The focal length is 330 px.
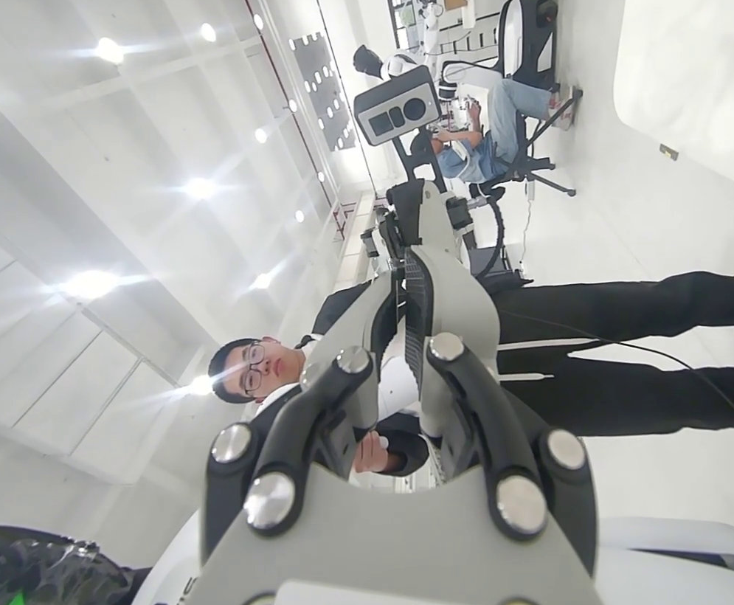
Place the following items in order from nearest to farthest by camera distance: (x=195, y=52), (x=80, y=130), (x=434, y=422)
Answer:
(x=434, y=422) < (x=80, y=130) < (x=195, y=52)

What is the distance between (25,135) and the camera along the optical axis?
3.486 m

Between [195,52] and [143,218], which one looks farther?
[195,52]

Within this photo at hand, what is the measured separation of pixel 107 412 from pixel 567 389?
4.889m

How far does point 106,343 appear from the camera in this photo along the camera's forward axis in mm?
4162

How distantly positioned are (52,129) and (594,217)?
5.252 metres

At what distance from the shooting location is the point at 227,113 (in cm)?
520.0

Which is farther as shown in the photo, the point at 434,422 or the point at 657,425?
the point at 657,425

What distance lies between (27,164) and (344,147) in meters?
4.858

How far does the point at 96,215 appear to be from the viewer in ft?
12.907

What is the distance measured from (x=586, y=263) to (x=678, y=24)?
233.4cm

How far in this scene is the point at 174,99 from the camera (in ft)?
15.199

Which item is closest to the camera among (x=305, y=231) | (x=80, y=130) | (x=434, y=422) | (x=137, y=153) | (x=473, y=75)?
(x=434, y=422)

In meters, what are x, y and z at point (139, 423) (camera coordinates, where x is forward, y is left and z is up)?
(4.414, 2.682, -1.405)

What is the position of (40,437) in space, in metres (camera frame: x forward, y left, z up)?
(3.732, 3.168, -1.279)

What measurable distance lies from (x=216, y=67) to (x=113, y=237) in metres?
3.175

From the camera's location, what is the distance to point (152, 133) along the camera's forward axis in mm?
4426

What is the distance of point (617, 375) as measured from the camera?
71.0 centimetres

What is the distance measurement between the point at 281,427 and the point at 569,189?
278.2 cm

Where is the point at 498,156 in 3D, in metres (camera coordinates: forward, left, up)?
(2.200, -0.965, 1.072)

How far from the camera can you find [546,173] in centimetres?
272.9

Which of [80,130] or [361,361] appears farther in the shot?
[80,130]

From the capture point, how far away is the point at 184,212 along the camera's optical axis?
4676 mm
